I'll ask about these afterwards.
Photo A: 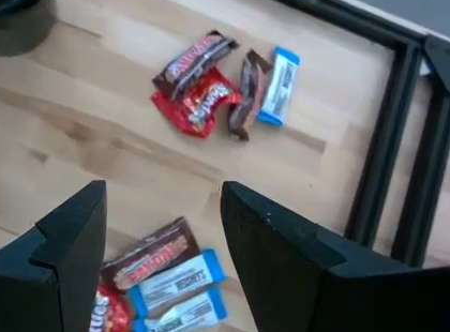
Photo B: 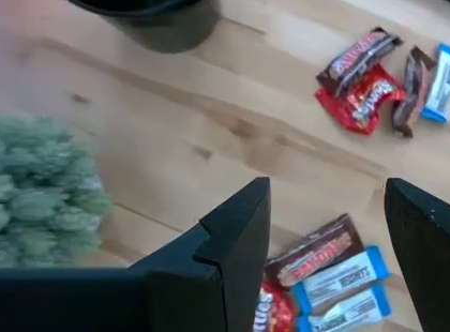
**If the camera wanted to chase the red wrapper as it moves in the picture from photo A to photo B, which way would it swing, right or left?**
right

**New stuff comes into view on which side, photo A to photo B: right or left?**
left

